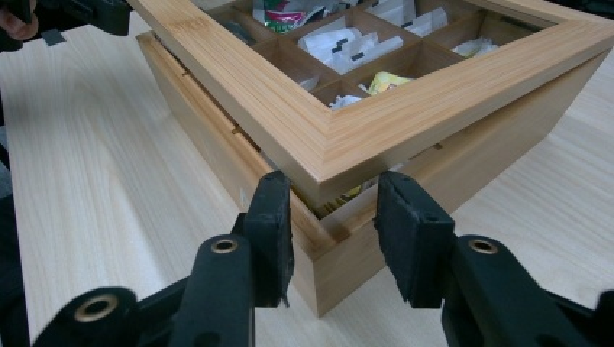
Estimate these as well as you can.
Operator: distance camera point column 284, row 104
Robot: Its depth is about 11.0cm.
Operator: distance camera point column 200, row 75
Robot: Its depth is about 15.0cm.
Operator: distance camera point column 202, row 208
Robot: Its depth is about 22.1cm.
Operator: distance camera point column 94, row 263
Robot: Its depth is about 19.8cm.
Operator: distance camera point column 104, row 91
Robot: Its depth is about 32.4cm.
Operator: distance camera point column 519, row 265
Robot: Its depth is about 6.1cm.
